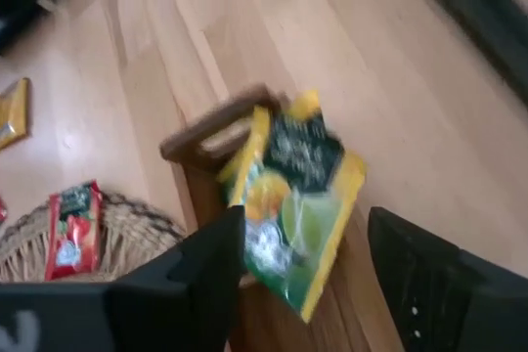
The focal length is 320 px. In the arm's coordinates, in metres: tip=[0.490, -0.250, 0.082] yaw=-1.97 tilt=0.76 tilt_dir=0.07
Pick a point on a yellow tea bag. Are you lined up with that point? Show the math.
Yellow tea bag: at (294, 199)
Going straight down, the gripper lands at: (322, 234)
Gap right in the image ≈ -0.011 m
Gap up in the image ≈ 0.015 m
Image right, in the arm's axes = (cos(yaw), sin(yaw)) = (cos(-1.97), sin(-1.97)) = (-0.389, -0.921)
Image up, in the arm's axes = (-sin(yaw), cos(yaw)) = (0.921, -0.389)
Move = gap right × image right + gap up × image up = -0.011 × (-0.389, -0.921) + 0.015 × (0.921, -0.389) = (0.018, 0.004) m
Target = tip + move = (0.490, -0.250) + (0.018, 0.004) = (0.508, -0.246) m
Distance to move = √(0.018² + 0.004²) = 0.018 m
Lined up (within 0.02 m)? 0.018 < 0.02, so yes
